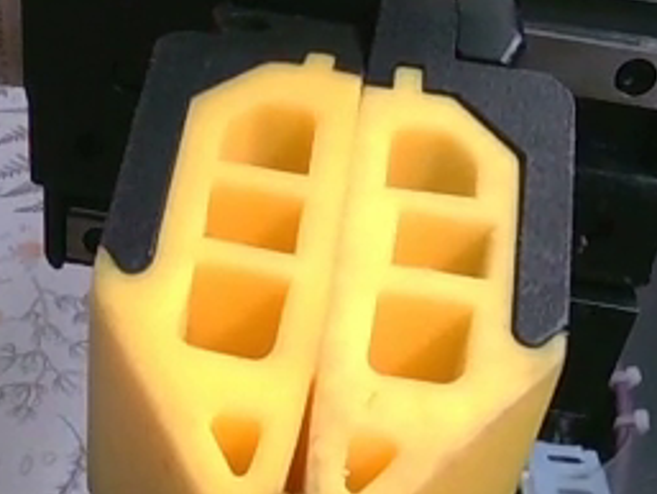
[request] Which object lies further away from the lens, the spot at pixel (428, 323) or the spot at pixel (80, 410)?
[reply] The spot at pixel (80, 410)
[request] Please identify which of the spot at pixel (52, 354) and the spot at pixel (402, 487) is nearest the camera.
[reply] The spot at pixel (402, 487)
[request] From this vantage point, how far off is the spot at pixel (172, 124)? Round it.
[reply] 12cm
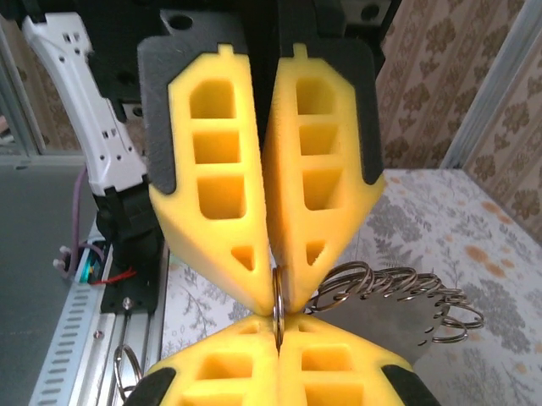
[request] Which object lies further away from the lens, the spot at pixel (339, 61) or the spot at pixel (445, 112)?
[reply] The spot at pixel (445, 112)
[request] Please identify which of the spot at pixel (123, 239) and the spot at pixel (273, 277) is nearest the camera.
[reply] The spot at pixel (273, 277)
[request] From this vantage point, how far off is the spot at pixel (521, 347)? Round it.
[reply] 47cm
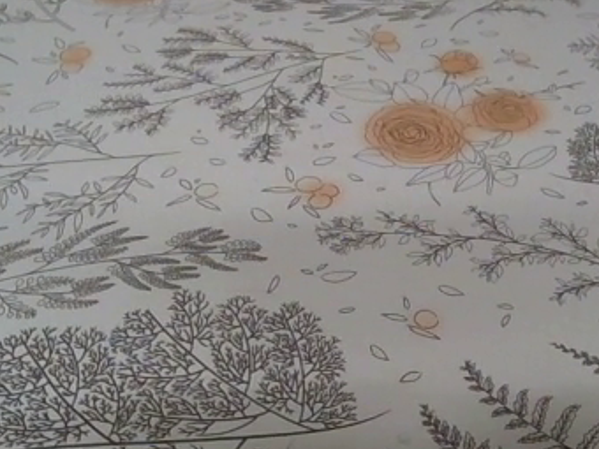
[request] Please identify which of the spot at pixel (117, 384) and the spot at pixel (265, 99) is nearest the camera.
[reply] The spot at pixel (117, 384)
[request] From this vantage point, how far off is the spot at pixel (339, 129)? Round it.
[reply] 28cm
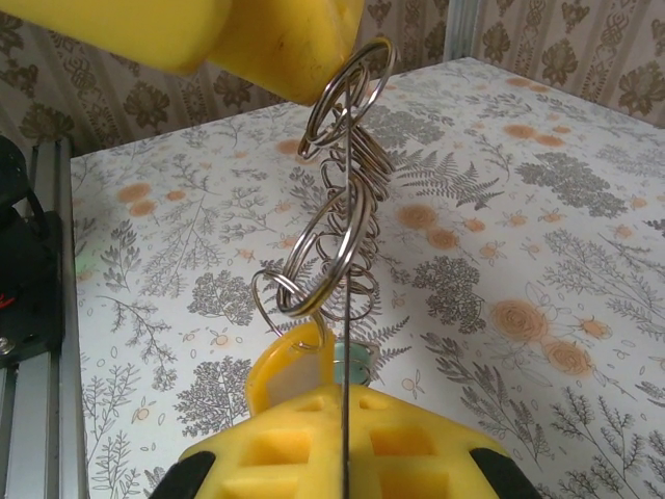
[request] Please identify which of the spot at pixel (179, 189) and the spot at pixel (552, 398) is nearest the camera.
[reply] The spot at pixel (552, 398)
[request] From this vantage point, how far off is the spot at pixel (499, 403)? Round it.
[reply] 26cm
